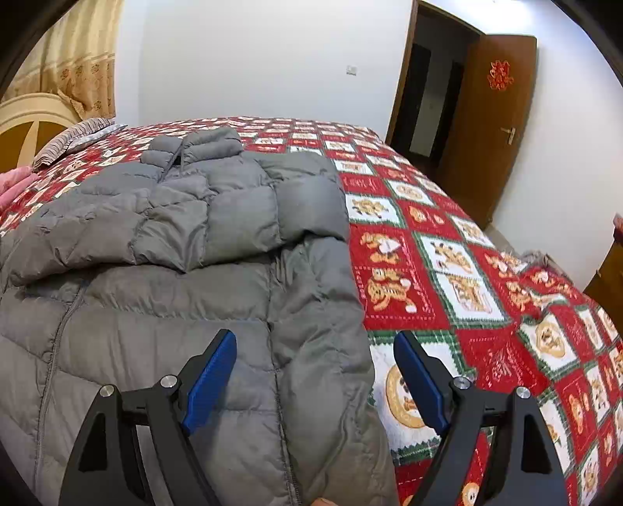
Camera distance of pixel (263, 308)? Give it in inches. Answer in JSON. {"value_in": 5.4}
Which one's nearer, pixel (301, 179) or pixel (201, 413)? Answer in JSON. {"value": "pixel (201, 413)"}
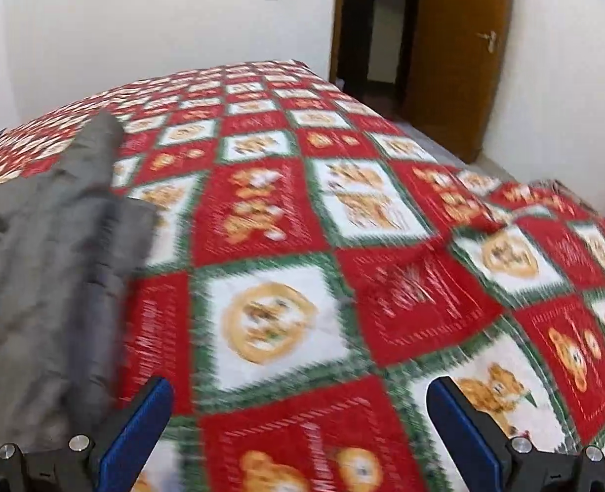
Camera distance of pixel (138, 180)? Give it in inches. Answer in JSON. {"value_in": 12.0}
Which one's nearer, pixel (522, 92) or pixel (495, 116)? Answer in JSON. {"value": "pixel (522, 92)"}
